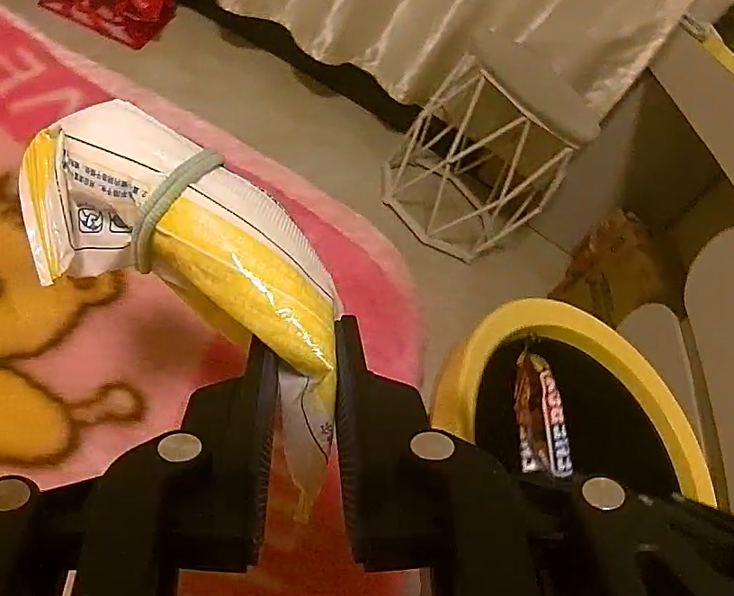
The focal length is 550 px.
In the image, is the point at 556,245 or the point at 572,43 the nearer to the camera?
the point at 572,43

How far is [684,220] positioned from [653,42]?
51.8cm

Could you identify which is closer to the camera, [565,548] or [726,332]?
[565,548]

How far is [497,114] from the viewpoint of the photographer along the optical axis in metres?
1.18

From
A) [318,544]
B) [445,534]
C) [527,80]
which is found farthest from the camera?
[527,80]

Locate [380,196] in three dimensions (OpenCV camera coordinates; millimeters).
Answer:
(34, -239, 1296)

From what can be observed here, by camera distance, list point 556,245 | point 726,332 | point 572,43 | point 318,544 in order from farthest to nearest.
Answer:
point 556,245
point 572,43
point 726,332
point 318,544

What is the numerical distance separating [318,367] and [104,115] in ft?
0.24

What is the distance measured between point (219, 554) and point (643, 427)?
421 mm

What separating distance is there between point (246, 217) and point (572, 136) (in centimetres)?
106.8

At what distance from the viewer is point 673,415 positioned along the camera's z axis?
1.298ft

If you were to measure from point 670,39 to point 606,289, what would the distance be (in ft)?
2.10

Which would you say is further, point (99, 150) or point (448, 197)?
point (448, 197)

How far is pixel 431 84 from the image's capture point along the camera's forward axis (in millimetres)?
1318

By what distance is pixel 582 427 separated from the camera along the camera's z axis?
0.43m

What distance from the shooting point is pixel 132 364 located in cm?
22.4

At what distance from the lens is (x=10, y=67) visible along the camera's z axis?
0.826 ft

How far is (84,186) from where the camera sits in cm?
10.6

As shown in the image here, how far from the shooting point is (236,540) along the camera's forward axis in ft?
0.23

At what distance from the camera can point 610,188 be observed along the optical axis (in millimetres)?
1440

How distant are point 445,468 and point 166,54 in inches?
54.09

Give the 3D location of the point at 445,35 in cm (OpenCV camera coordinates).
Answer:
(20.3, -62.0, 121.6)

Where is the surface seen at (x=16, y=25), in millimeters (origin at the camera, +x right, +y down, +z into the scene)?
(-232, -176, 282)
